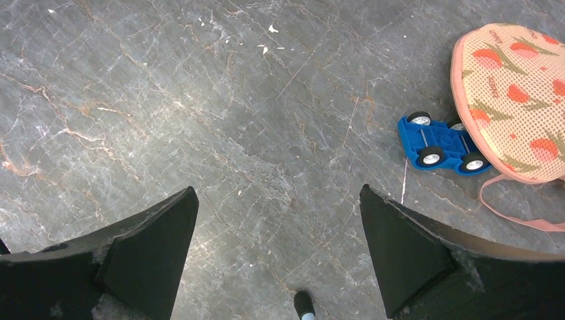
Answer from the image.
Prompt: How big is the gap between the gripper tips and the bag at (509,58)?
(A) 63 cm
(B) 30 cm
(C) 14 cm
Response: (B) 30 cm

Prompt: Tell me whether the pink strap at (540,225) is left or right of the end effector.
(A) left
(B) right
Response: (B) right

